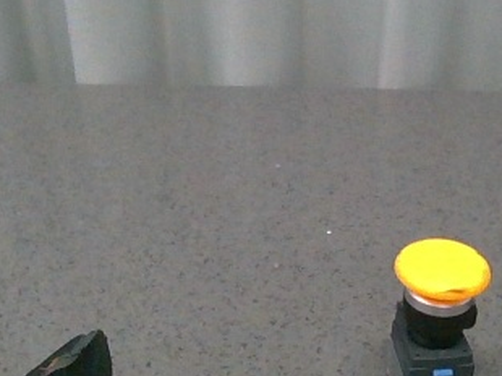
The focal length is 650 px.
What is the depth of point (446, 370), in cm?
26.3
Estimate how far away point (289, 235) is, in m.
0.42
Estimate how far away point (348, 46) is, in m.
0.66
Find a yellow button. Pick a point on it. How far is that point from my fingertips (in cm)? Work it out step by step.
Where the fingertips would meet: pixel (372, 328), depth ≈ 10.2 cm
Yellow button: pixel (439, 269), depth ≈ 25.7 cm
Forward = object depth - fingertip depth = 25.7 - 10.2 = 15.5 cm
Right of the fingertips ≈ 4.2 cm
Down from the fingertips ≈ 0.5 cm
Total distance = √(forward² + right² + down²) = √(15.5² + 4.2² + 0.5²) = 16.1 cm
